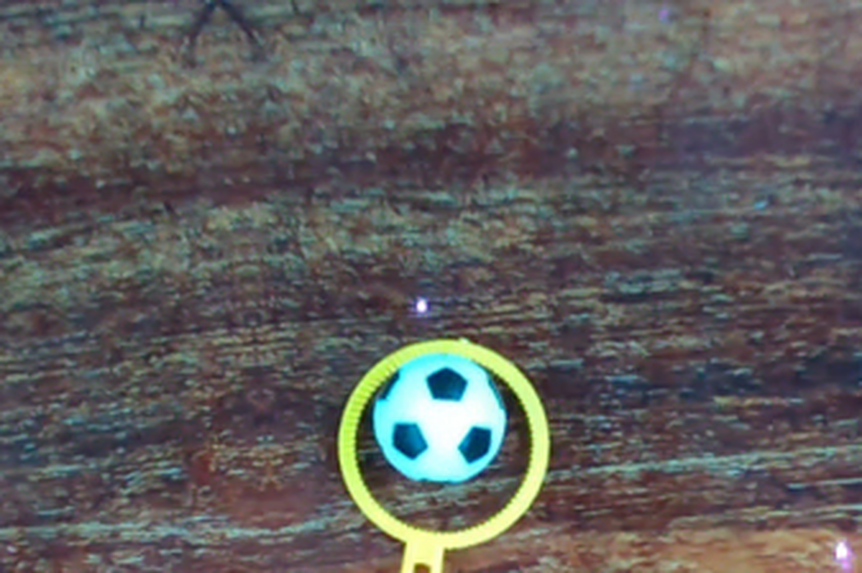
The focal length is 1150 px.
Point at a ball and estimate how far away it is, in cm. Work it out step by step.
Position in the image: (436, 410)
Edge pixels: (374, 419), (505, 419)
Size in pixels = 505 − 374 = 131 px
Real size ≈ 3.4 cm
Depth = focal length × real size / size in pixels = 1150 × 3.4 / 131 = 29.8 cm
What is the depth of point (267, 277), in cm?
32.2
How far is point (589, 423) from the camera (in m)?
0.33
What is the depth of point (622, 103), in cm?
31.8
